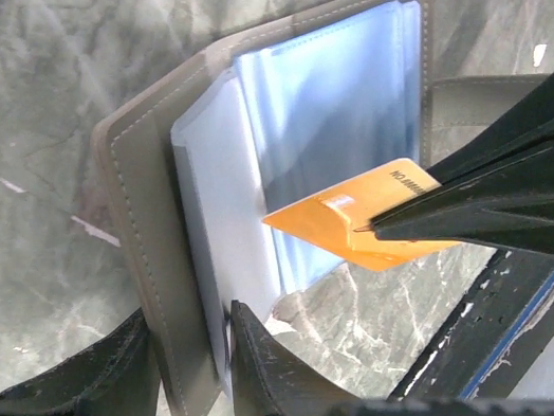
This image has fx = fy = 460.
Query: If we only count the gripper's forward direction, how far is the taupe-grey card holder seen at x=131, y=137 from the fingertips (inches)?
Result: approx. 0.3 inches
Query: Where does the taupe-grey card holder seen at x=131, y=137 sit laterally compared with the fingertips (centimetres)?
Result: left by 1.4 centimetres
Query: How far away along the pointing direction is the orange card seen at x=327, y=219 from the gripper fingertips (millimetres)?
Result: approx. 30 millimetres
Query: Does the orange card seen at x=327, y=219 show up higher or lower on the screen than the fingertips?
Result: higher
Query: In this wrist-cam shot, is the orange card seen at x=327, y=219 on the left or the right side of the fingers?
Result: right
